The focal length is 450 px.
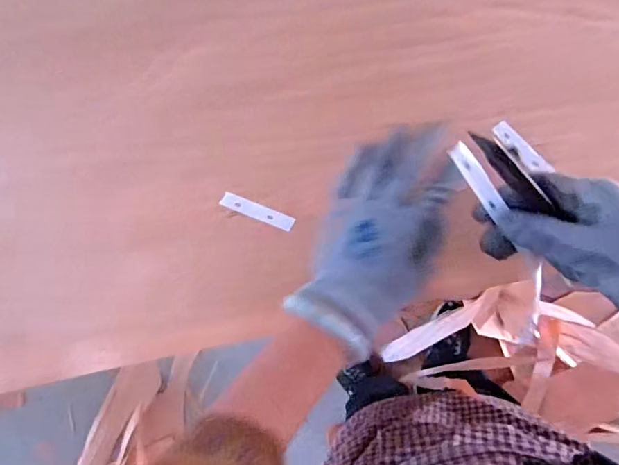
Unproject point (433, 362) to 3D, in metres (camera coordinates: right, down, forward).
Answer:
(0.300, 0.314, 1.082)

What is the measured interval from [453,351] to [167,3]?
3.160ft

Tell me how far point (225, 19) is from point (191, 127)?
0.11 metres

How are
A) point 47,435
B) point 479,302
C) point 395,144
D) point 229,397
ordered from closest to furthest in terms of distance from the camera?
1. point 229,397
2. point 395,144
3. point 479,302
4. point 47,435

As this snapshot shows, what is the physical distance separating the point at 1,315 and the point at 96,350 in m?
0.11

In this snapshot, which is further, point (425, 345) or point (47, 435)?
point (47, 435)

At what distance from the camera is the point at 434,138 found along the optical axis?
362mm

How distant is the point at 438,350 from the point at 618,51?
2.721ft

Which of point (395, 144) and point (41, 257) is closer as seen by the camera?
point (395, 144)

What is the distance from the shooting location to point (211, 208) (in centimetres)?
41.3

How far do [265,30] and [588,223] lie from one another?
320 millimetres

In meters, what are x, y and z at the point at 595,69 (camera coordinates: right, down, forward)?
(0.246, -0.140, 0.385)

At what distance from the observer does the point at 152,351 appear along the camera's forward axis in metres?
0.41

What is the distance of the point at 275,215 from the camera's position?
405 mm

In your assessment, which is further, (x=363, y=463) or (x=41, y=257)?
(x=363, y=463)

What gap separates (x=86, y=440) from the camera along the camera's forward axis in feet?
4.00

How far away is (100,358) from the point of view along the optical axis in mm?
423

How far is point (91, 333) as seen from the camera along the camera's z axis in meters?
0.43

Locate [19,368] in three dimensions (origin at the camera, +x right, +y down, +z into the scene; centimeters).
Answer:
(-28.1, 13.1, 43.5)

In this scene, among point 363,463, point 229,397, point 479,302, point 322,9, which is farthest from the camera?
point 479,302

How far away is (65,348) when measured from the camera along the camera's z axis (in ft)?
1.41

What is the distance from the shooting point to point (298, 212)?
0.40 m

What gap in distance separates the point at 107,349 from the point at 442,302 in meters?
0.90
